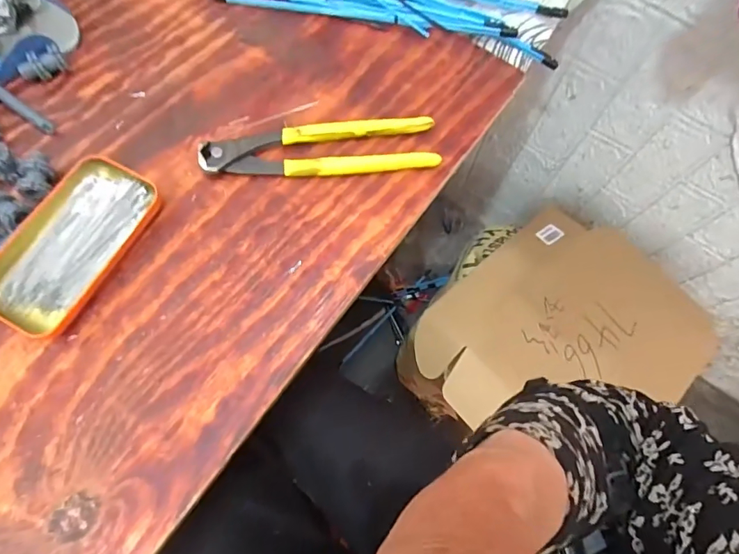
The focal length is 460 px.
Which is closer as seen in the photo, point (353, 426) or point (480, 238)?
point (353, 426)

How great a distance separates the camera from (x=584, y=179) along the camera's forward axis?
0.837m

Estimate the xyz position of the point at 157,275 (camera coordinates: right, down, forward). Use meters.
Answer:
(-0.171, -0.001, 0.368)

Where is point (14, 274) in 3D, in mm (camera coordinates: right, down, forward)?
(-276, -2, 355)

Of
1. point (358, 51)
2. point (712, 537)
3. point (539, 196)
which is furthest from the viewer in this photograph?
point (539, 196)

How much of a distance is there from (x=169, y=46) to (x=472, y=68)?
30.1cm

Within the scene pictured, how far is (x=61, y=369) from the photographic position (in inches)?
13.45

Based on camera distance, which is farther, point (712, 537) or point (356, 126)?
point (356, 126)

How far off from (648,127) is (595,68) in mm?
120

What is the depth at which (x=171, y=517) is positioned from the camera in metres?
0.310

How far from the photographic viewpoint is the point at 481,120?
16.88 inches

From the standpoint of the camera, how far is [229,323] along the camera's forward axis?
1.162ft

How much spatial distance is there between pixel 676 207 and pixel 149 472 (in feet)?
2.744

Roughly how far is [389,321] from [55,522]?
0.874 metres

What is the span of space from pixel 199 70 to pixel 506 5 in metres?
0.332

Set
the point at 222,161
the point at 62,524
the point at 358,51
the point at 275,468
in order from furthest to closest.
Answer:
the point at 275,468
the point at 358,51
the point at 222,161
the point at 62,524

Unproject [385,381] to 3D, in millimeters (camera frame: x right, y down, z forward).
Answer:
(38, 254, 1113)

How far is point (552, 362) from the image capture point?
0.660 m

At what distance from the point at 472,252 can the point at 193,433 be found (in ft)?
1.994

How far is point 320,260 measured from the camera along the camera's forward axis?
1.233ft

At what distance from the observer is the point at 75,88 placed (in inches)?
17.00

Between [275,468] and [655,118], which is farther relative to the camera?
[655,118]

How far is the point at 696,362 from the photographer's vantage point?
0.711 meters
